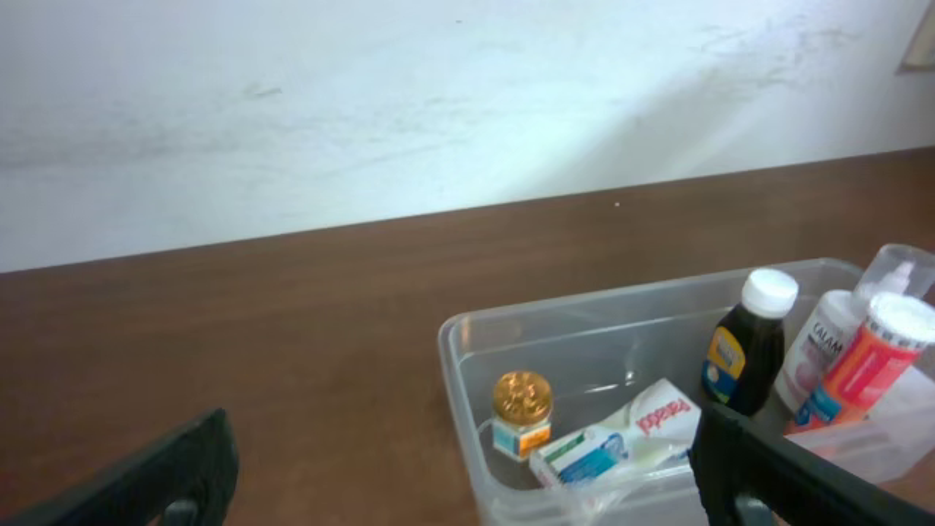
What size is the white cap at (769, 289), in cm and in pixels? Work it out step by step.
Physical span: about 3.2 cm
Opposite edges: (761, 316), (776, 270)
Apparent span = sqrt((776 - 761)^2 + (316 - 270)^2) = 48 px
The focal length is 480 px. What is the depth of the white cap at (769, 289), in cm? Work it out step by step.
Depth = focal length * physical span / apparent span = 480 * 3.2 / 48 = 32.0 cm
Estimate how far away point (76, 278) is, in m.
0.521
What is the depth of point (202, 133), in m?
0.507
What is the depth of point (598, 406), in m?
0.371
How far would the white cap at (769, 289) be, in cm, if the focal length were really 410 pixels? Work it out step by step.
Depth = focal length * physical span / apparent span = 410 * 3.2 / 48 = 27.3 cm
